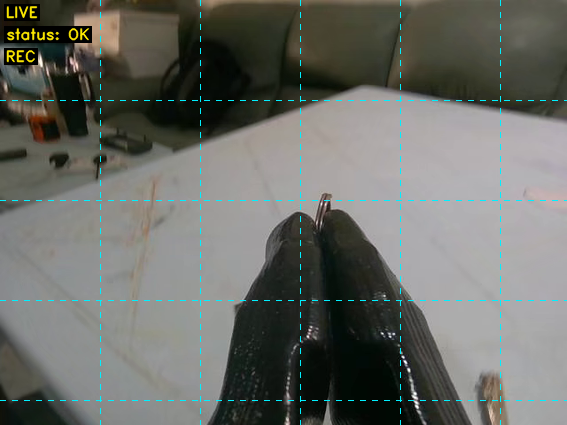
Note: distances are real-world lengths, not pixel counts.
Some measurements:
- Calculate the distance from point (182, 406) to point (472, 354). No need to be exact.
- 6 in
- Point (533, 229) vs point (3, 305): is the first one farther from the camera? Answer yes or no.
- yes
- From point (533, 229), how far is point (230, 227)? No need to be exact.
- 10 in
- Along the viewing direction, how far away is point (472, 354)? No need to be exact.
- 8 in
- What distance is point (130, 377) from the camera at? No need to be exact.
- 7 in
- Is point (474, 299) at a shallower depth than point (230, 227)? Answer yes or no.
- yes
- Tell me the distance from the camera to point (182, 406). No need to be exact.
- 6 in
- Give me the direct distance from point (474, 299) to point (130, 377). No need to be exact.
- 8 in
